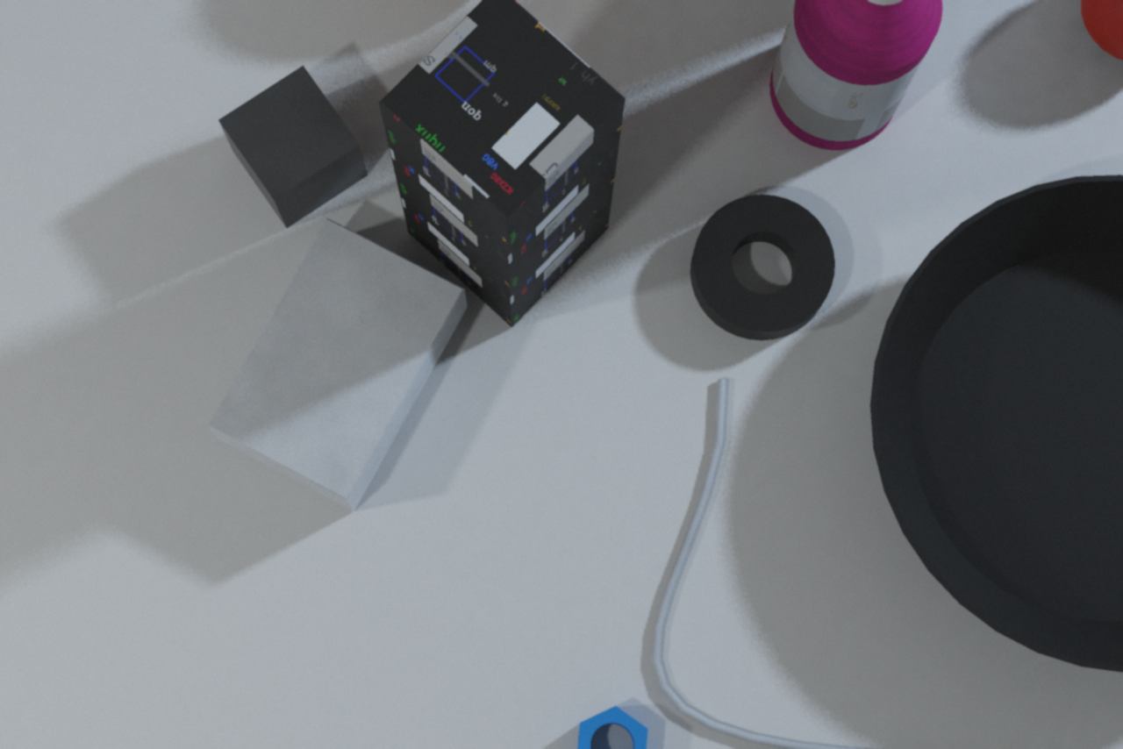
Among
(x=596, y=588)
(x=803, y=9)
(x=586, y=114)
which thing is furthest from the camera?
(x=596, y=588)

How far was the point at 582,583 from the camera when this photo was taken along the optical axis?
0.956 m

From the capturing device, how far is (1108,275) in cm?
98.7

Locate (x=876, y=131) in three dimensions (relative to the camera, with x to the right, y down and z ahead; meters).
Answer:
(0.159, -0.122, 0.992)

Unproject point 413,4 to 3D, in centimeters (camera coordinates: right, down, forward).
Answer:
(-7.6, -19.1, 101.6)

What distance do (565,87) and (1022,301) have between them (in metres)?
0.303

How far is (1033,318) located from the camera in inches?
38.66

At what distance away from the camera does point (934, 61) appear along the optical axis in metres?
1.013

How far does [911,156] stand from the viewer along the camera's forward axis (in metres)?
1.003

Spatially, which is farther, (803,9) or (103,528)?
(103,528)

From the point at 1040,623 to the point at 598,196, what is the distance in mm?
292

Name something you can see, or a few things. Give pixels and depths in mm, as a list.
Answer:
- box [504,154]: 797 mm

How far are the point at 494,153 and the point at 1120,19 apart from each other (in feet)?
1.176

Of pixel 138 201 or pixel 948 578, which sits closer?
pixel 948 578

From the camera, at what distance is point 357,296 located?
944 mm

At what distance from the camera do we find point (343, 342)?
3.081 ft

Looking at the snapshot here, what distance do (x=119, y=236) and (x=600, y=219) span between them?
0.243 metres

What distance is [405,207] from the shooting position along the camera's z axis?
94.0 centimetres
